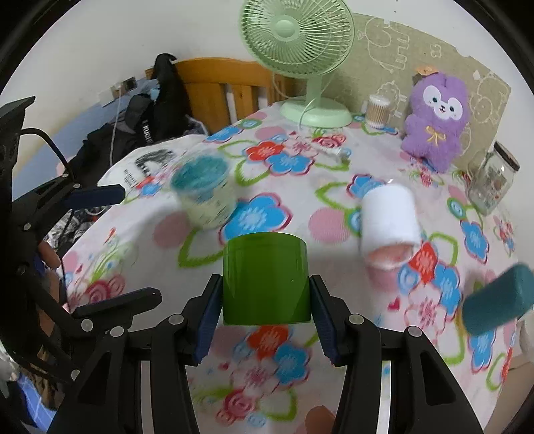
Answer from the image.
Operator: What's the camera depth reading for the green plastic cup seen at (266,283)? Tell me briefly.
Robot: 9.3 centimeters.
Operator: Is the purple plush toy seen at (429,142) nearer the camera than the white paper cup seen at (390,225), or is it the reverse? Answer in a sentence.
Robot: The nearer one is the white paper cup.
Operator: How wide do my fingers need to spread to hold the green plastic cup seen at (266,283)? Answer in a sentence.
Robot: I'd put it at 4.4 centimeters.
